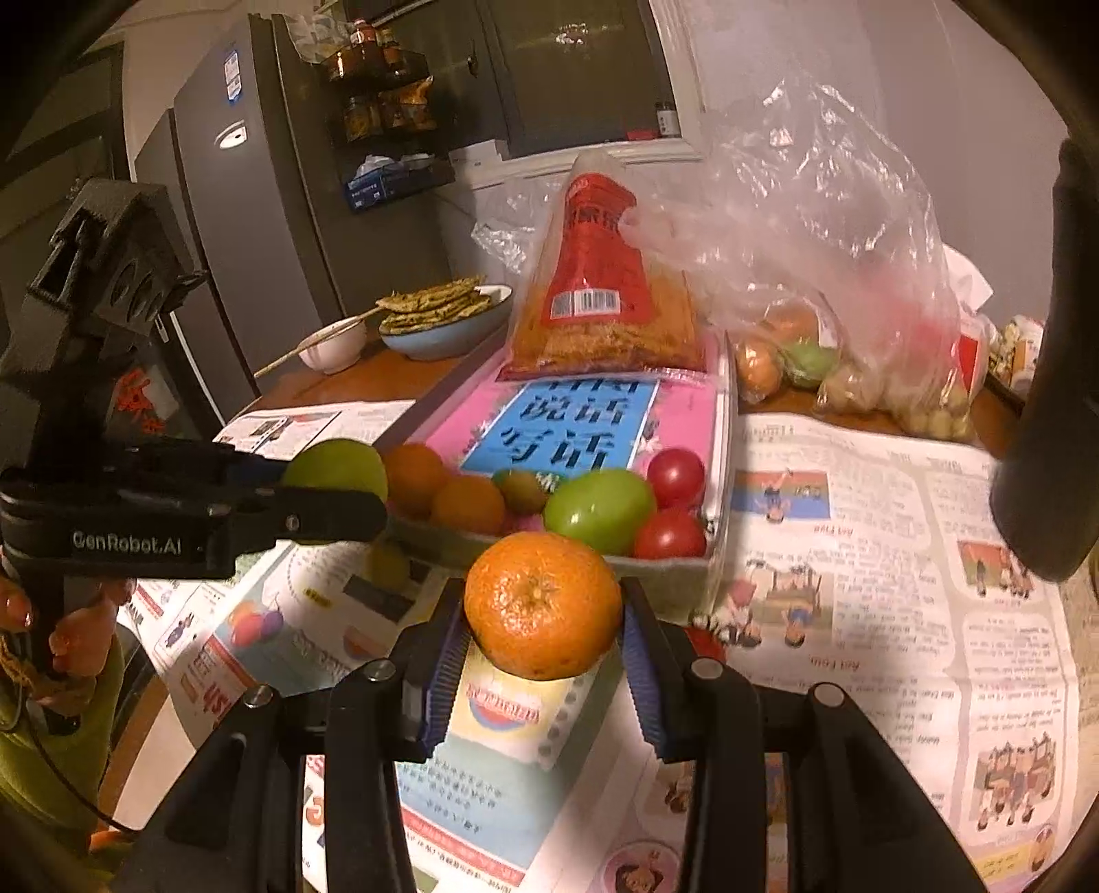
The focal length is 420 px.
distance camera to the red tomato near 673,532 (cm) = 16.5
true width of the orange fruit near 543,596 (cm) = 4.0
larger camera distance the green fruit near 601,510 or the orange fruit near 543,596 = green fruit
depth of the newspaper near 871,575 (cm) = 16.2
